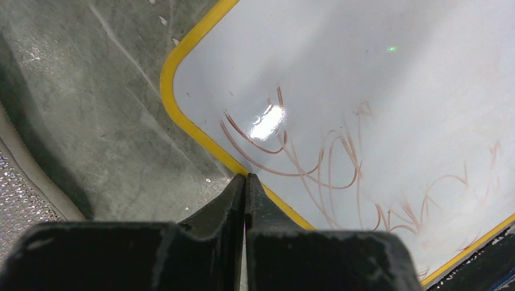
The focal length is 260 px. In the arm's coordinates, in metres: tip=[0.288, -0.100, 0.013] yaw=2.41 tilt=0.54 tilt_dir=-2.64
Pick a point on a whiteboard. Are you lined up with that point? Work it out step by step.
Whiteboard: at (345, 96)
Where the gripper would land: (244, 172)
Gap right in the picture ~ 0.058 m
Gap up in the picture ~ 0.044 m
Picture right, in the arm's axes = (cos(yaw), sin(yaw)) = (cos(2.41), sin(2.41)) = (-0.744, 0.668)
Picture up, in the arm's axes = (-sin(yaw), cos(yaw)) = (-0.668, -0.744)
Move = gap right * picture right + gap up * picture up = 0.058 * (-0.744, 0.668) + 0.044 * (-0.668, -0.744) = (-0.073, 0.006) m
Goal = tip + move = (0.288, -0.100) + (-0.073, 0.006) = (0.215, -0.094) m
Length of the move = sqrt((-0.073)**2 + 0.006**2) = 0.073 m
Lined up (within 0.02 m)? 0.073 >= 0.02, so no
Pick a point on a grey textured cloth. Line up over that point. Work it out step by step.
Grey textured cloth: at (25, 210)
Where the gripper would land: (244, 172)
Gap right in the picture ~ -0.106 m
Gap up in the picture ~ -0.001 m
Picture right, in the arm's axes = (cos(yaw), sin(yaw)) = (cos(2.41), sin(2.41)) = (-0.744, 0.668)
Picture up, in the arm's axes = (-sin(yaw), cos(yaw)) = (-0.668, -0.744)
Move = gap right * picture right + gap up * picture up = -0.106 * (-0.744, 0.668) + (-0.001) * (-0.668, -0.744) = (0.080, -0.070) m
Goal = tip + move = (0.288, -0.100) + (0.080, -0.070) = (0.368, -0.170) m
Length of the move = sqrt(0.080**2 + (-0.070)**2) = 0.106 m
Already lined up (within 0.02 m)? 0.106 >= 0.02, so no
